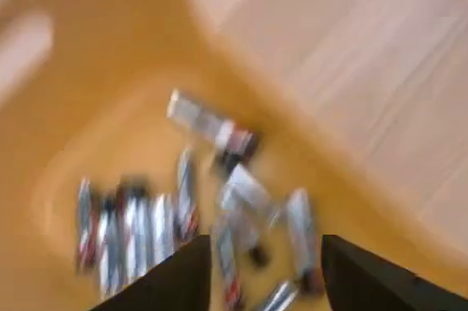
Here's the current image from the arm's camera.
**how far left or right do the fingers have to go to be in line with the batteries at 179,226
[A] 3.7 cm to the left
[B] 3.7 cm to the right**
A

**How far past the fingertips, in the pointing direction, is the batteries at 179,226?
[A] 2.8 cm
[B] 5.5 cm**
B

